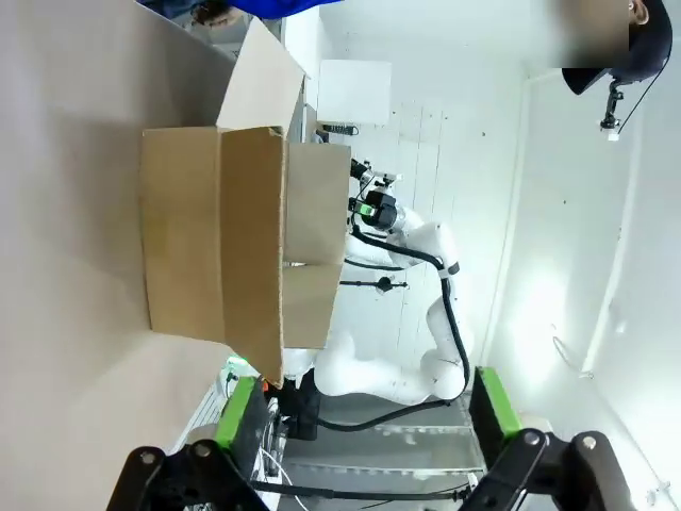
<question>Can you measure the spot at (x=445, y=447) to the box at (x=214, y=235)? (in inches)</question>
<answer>145.9 in.</answer>
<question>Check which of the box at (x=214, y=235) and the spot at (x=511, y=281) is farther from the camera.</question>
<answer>The spot at (x=511, y=281).</answer>
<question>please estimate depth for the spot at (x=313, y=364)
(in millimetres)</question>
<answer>1101 mm.</answer>
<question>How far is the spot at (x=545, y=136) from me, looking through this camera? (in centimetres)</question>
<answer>284.3 cm.</answer>
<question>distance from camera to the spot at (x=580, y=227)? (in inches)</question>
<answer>93.6 in.</answer>
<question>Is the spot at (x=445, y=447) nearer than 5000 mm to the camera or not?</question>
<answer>Yes.</answer>
